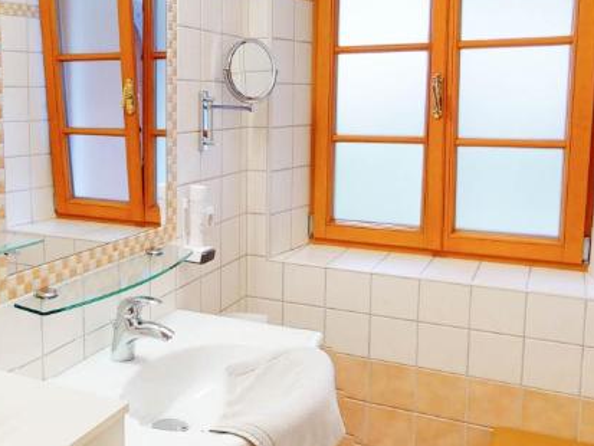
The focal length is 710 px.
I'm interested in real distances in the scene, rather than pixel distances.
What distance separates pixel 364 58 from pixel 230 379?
4.68 ft

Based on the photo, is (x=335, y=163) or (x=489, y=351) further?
(x=335, y=163)

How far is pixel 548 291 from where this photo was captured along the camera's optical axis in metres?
2.23

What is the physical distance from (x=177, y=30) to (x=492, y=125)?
1191 mm

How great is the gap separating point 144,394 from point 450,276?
3.60ft

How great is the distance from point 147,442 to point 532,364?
133 cm

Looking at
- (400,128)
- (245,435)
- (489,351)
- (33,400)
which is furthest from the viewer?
(400,128)

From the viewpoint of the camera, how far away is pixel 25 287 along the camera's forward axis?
145 cm

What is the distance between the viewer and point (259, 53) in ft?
7.61

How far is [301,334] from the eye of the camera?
1941 millimetres

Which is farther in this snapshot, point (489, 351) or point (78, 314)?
point (489, 351)

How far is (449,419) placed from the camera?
91.0 inches

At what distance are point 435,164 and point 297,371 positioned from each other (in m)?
1.14

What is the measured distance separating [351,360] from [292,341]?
57 cm

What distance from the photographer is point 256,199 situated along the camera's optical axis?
2.46 metres

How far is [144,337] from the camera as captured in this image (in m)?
1.77

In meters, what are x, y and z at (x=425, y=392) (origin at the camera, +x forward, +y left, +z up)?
(2.33, -0.40, -0.54)

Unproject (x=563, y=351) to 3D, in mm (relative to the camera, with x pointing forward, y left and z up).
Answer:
(2199, -767, -377)

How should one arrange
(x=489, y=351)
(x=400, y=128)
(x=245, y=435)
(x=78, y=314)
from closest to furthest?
(x=245, y=435) → (x=78, y=314) → (x=489, y=351) → (x=400, y=128)

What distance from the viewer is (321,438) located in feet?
5.24

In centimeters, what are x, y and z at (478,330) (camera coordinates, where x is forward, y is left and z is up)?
(227, -54, -33)

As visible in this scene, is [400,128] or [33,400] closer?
[33,400]

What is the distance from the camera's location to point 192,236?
203 centimetres
